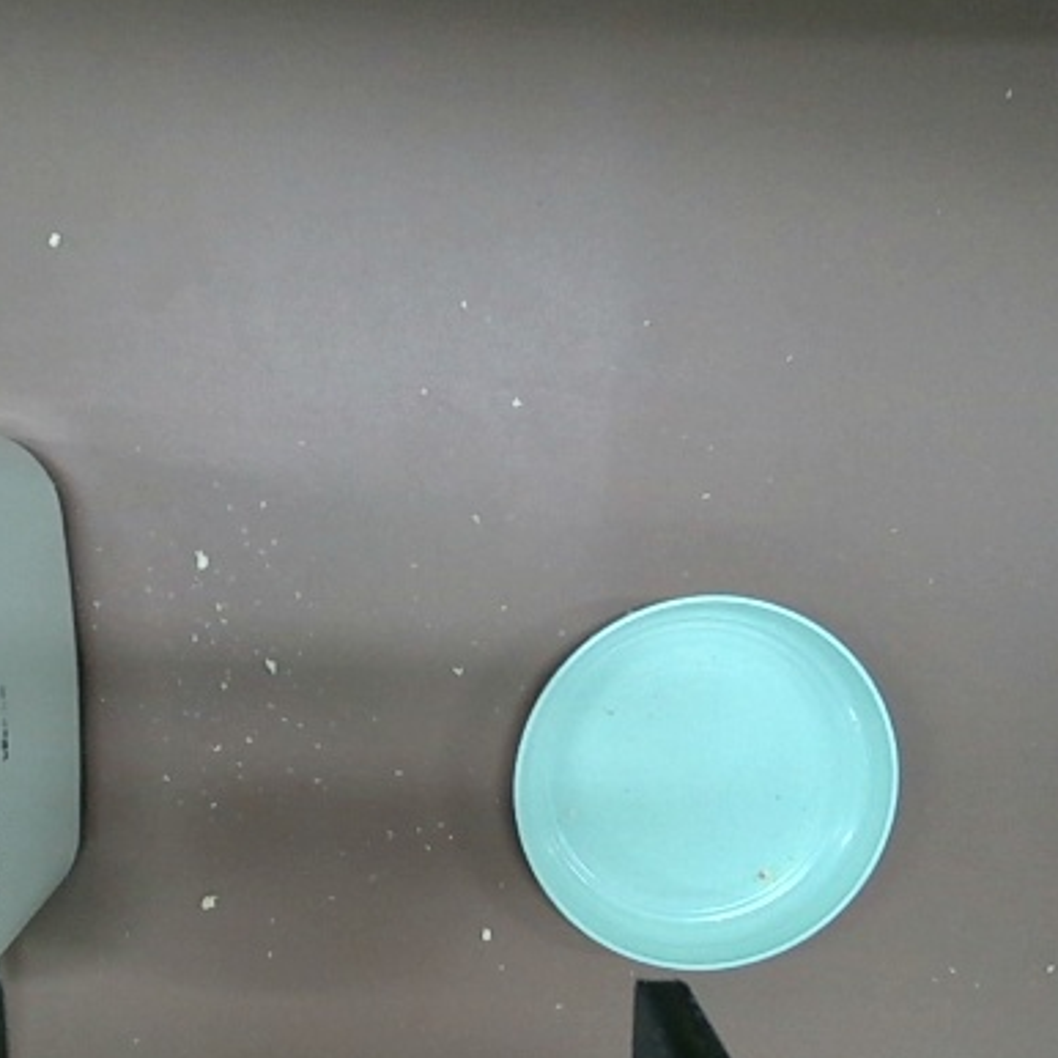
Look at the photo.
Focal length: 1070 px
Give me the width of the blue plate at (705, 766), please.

About 19.8 centimeters

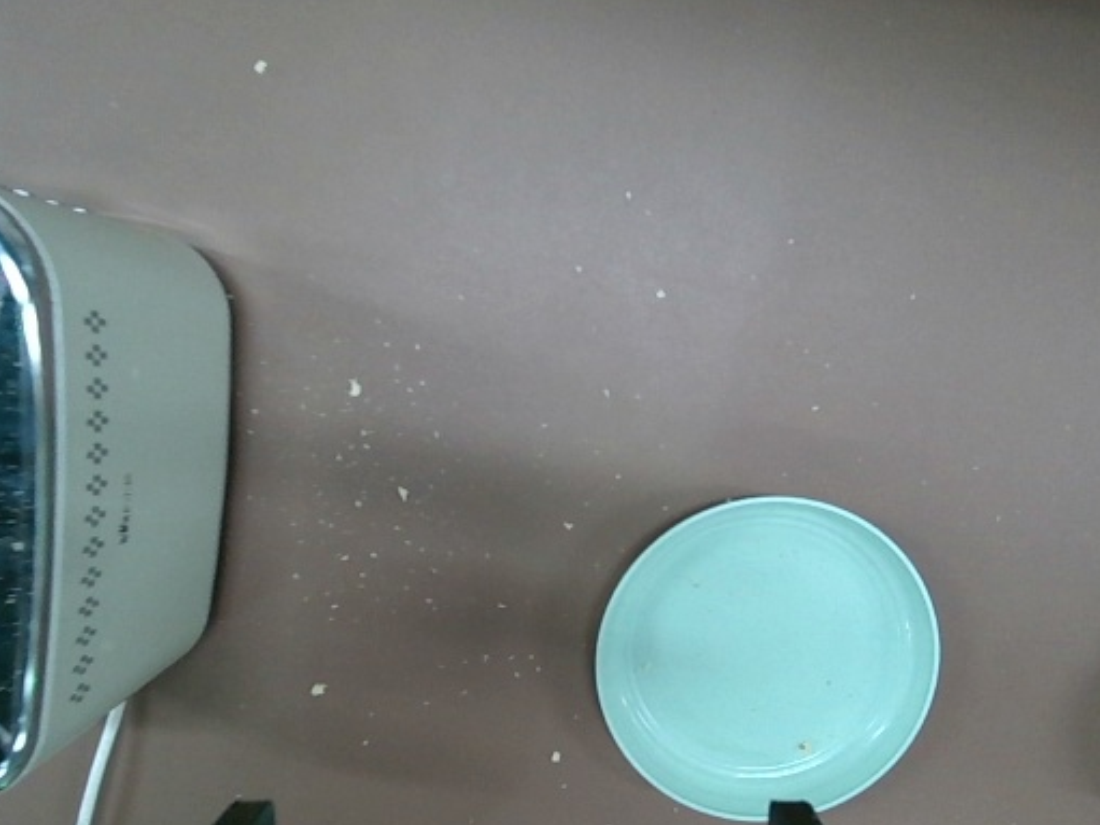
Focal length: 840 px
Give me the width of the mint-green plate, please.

About 19.9 centimeters

